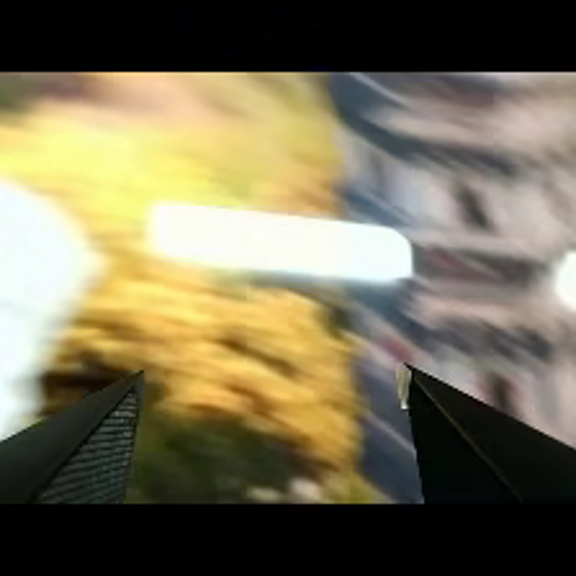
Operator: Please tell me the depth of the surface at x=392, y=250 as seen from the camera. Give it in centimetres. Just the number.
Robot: 48.7
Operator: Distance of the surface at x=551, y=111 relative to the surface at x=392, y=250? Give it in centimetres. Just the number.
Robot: 21.5
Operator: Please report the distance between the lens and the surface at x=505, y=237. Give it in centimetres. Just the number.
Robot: 52.8
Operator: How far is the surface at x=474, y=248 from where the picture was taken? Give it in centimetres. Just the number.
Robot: 51.7
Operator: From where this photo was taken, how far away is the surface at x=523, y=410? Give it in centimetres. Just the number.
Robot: 52.4
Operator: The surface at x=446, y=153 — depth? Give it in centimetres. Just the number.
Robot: 51.2
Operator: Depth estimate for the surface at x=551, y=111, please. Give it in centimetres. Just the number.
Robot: 55.5
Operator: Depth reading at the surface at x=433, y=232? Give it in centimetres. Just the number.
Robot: 50.2
